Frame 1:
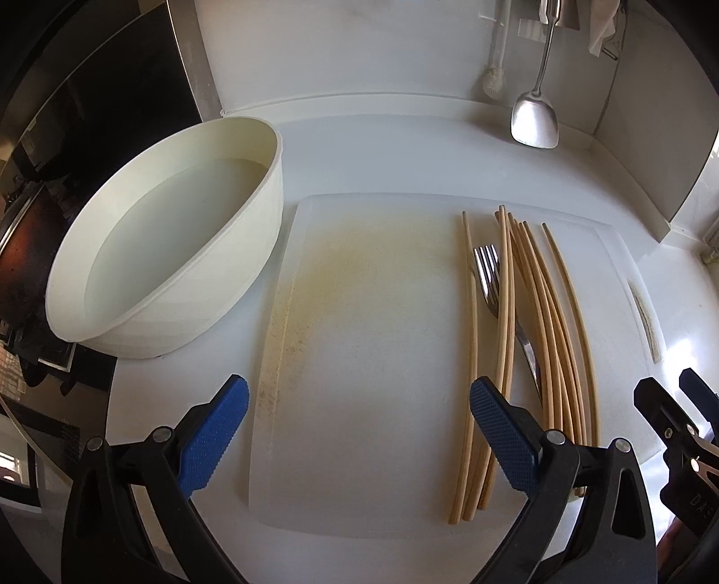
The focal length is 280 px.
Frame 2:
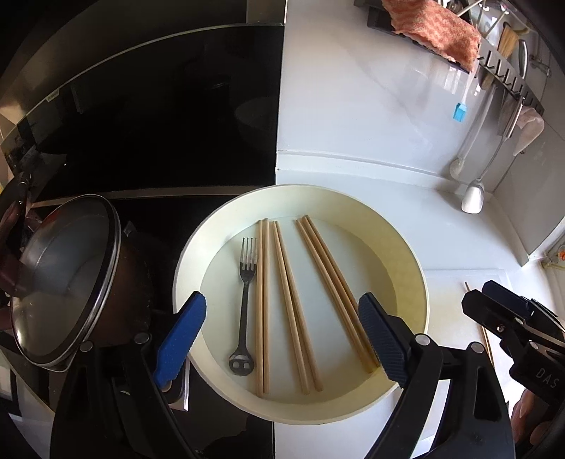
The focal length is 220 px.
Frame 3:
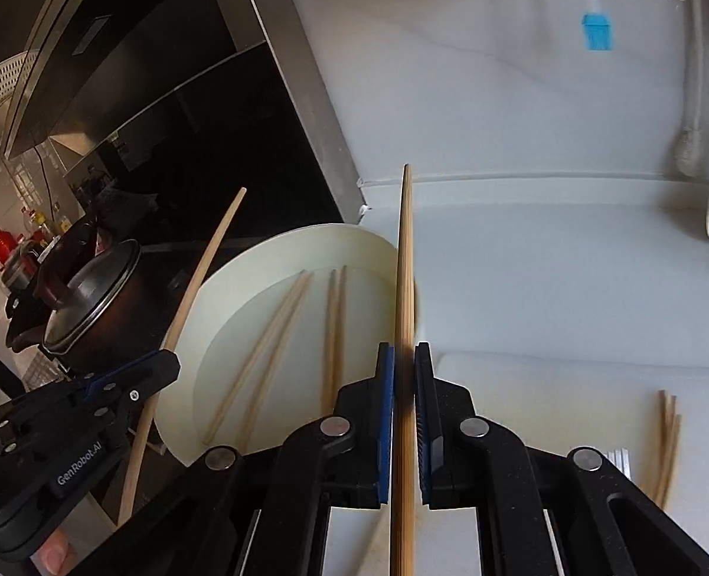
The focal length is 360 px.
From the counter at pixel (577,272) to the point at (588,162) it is 16 cm.
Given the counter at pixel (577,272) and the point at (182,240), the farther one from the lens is the point at (182,240).
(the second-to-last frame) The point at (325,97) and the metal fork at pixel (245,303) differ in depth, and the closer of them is the metal fork at pixel (245,303).
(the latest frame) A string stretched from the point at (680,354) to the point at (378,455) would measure 31 cm.
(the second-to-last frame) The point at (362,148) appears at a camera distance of 41 cm.
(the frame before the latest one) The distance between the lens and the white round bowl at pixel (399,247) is 26 cm.
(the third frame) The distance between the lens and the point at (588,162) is 37 cm.
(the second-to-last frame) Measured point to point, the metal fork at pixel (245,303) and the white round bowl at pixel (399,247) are 21 cm apart.
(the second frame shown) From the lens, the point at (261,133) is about 31 cm away.
